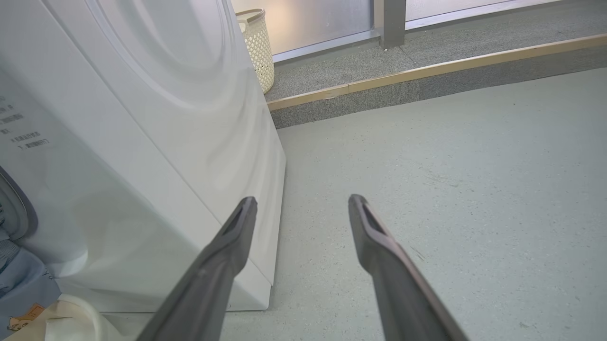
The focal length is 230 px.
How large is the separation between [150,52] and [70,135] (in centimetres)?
12.7

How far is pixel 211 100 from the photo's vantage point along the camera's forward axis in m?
0.351

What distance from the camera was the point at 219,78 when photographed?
38.2 centimetres

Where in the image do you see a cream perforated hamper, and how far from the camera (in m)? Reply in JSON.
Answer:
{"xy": [258, 47], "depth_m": 0.812}

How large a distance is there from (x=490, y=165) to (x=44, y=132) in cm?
82.3

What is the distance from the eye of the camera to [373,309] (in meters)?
0.438

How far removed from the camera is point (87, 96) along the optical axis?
6.82 inches

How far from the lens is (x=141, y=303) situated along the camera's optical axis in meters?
0.414

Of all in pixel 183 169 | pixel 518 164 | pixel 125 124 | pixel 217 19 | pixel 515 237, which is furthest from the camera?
pixel 518 164

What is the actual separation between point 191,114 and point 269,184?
0.297 metres

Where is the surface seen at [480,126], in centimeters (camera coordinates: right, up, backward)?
(56.3, 13.7, -72.1)

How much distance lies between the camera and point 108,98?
191mm

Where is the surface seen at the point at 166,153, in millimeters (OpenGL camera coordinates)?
(-145, 17, -249)

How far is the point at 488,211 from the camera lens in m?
0.524

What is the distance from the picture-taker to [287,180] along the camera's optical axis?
73.9cm

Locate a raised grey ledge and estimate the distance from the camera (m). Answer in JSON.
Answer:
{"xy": [426, 80], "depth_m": 0.834}

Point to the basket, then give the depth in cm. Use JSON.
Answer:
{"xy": [95, 322], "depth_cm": 31.5}

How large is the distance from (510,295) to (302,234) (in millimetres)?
423

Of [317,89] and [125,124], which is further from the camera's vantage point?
[317,89]

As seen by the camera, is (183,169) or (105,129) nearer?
(105,129)
